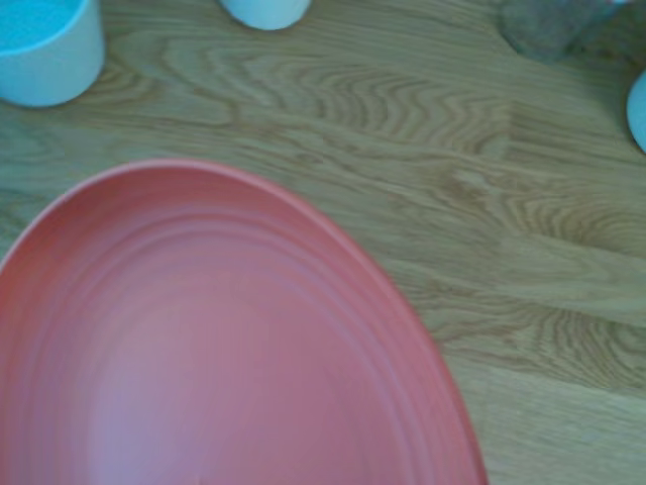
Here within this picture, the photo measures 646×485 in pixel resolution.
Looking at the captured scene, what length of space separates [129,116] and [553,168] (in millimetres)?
316

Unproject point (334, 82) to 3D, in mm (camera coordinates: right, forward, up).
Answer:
(2, 458, 124)

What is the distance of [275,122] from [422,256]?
0.474 ft

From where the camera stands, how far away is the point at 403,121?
18.01 inches

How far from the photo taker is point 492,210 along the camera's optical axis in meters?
0.449

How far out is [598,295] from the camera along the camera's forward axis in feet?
1.460

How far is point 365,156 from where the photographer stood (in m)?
0.445

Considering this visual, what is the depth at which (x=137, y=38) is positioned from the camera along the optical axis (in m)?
0.446

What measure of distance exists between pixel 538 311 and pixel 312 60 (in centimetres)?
25.0

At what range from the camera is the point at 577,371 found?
42.7 cm

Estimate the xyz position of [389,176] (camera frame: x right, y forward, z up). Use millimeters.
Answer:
(42, 443, 51)

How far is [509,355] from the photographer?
0.421m

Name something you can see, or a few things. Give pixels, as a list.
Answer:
- coral-red plate (201, 344)

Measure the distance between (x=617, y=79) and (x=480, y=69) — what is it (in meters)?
0.116

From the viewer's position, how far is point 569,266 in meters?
0.447
